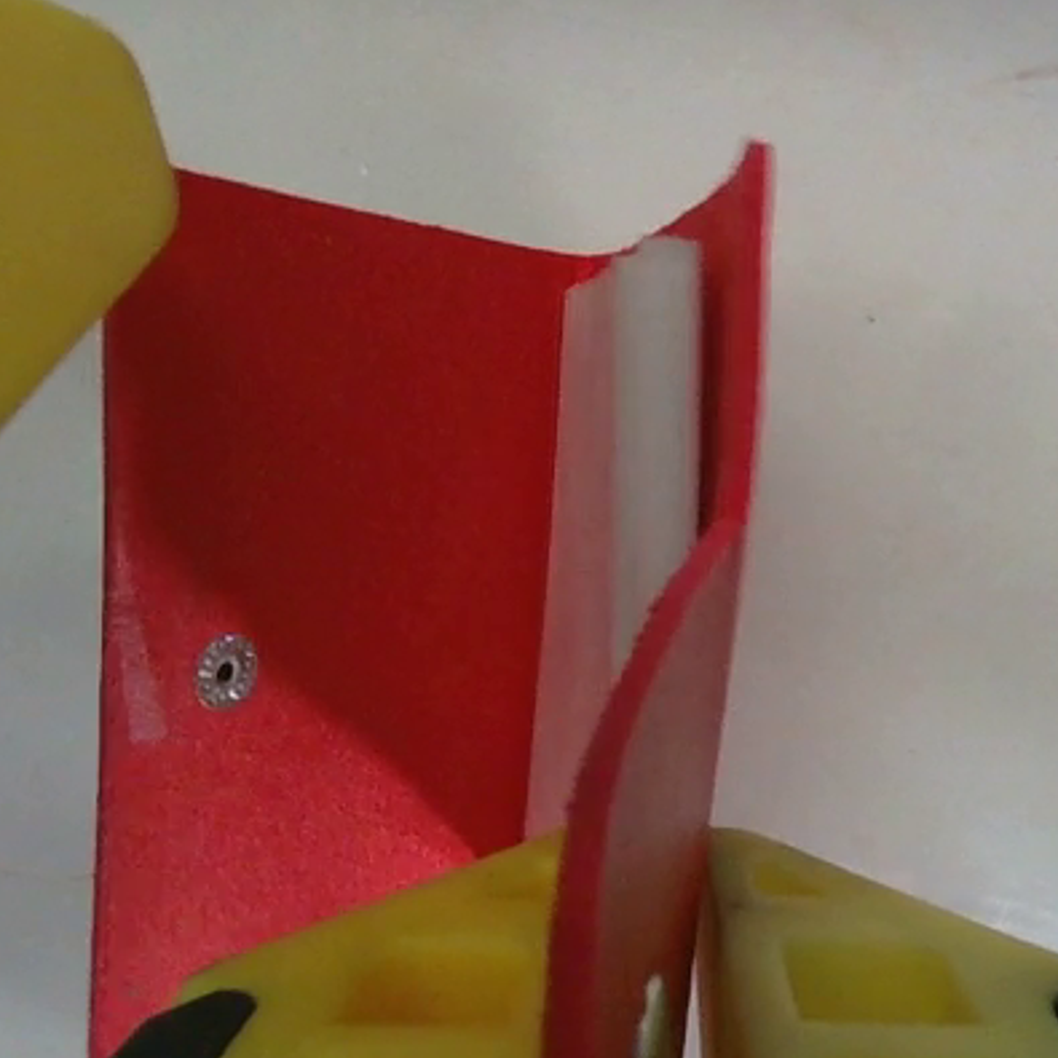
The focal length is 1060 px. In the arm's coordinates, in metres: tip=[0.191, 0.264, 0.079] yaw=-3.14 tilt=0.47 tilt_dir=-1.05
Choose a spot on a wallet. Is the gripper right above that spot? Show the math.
Wallet: at (352, 531)
Going straight down, the gripper lands at: (758, 703)
Gap right in the picture: about -0.046 m
Gap up in the picture: about 0.028 m
Picture right, in the arm's axes = (cos(yaw), sin(yaw)) = (cos(-3.14), sin(-3.14)) = (-1.000, -0.002)
Picture up, in the arm's axes = (-sin(yaw), cos(yaw)) = (0.002, -1.000)
Move = gap right * picture right + gap up * picture up = -0.046 * (-1.000, -0.002) + 0.028 * (0.002, -1.000) = (0.046, -0.028) m
Goal = tip + move = (0.191, 0.264) + (0.046, -0.028) = (0.237, 0.236) m
Distance to move = sqrt(0.046^2 + (-0.028)^2) = 0.054 m
Lined up (within 0.02 m)? 0.054 >= 0.02, so no
